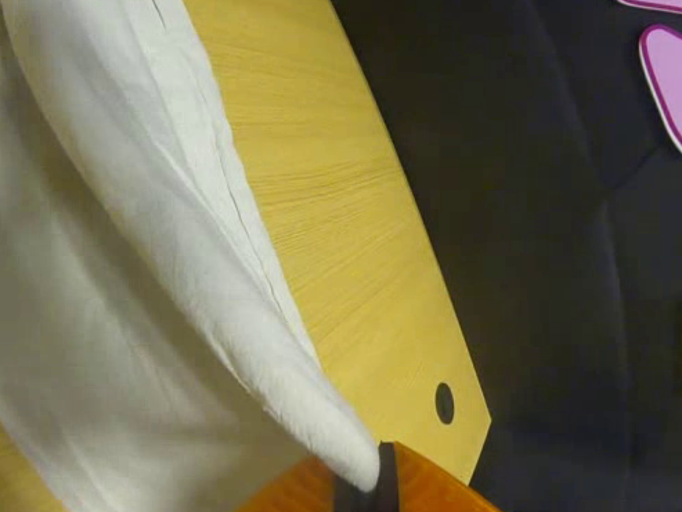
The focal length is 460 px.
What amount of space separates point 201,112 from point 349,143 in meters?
0.229

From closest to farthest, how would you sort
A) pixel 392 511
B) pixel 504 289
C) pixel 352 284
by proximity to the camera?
pixel 392 511 < pixel 352 284 < pixel 504 289

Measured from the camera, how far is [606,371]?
18.85 inches

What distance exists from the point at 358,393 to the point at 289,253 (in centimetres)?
14.2

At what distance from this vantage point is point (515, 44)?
42.4cm

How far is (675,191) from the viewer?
1.184 ft

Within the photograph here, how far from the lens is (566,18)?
14.70 inches

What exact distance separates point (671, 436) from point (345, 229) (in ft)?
1.762

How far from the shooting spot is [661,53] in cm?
31.7

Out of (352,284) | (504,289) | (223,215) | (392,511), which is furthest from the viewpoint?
(504,289)

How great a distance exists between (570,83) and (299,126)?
0.296 meters

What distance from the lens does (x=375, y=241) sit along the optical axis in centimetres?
46.1

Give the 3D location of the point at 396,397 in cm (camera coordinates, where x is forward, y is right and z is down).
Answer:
(40.2, 5.2, 15.4)

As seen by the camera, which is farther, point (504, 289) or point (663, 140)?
point (504, 289)

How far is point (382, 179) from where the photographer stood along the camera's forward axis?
1.728ft

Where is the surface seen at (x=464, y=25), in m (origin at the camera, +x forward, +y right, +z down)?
(0.452, 0.146, -0.314)

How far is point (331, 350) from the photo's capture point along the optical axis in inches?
13.22

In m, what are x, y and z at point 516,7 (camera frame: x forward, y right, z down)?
(0.403, 0.198, -0.321)

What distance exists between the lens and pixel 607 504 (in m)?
0.521

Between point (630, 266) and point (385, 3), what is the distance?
0.487 meters

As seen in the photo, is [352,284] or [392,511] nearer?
[392,511]

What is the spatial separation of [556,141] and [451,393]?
0.364 meters

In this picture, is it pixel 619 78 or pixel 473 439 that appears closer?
pixel 619 78
